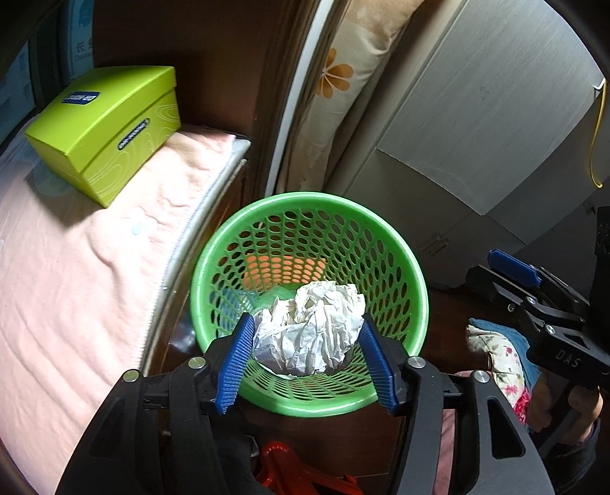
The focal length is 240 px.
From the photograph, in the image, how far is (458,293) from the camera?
1021 millimetres

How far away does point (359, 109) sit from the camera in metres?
0.586

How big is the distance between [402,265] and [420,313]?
6.9cm

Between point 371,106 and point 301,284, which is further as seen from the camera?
point 371,106

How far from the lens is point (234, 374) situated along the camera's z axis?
0.083m

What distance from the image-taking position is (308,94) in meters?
0.483

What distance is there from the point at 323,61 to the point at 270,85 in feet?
1.045

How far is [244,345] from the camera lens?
10.0 centimetres

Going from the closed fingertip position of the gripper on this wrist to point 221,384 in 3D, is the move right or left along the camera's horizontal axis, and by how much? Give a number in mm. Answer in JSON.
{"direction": "left", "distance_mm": 28}

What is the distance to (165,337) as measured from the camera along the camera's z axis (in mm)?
190

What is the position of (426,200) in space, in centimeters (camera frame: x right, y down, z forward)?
(32.1, -15.5, 54.9)

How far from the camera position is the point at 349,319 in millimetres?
109

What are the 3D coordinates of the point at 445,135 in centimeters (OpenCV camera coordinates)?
(29.5, -25.8, 37.5)

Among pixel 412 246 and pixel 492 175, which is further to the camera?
pixel 412 246

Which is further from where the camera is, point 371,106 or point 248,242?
point 371,106

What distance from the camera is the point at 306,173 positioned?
0.698m

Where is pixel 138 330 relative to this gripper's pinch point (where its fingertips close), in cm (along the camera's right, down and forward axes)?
(-12.4, 1.9, 0.8)

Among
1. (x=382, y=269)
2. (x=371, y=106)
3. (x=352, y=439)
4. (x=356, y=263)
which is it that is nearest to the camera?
(x=382, y=269)

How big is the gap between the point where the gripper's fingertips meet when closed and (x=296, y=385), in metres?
0.216

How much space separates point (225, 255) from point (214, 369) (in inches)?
8.41

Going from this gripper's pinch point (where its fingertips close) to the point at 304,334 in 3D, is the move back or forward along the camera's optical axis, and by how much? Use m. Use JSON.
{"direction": "back", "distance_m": 0.026}

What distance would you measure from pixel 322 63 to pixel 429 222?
20.35 inches

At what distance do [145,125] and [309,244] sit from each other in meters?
0.293

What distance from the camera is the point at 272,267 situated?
40.7cm

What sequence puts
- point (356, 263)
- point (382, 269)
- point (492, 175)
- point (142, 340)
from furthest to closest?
point (492, 175), point (356, 263), point (382, 269), point (142, 340)

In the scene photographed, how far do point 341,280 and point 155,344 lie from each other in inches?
12.82

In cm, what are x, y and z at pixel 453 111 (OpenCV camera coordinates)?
(29.2, -28.9, 32.2)
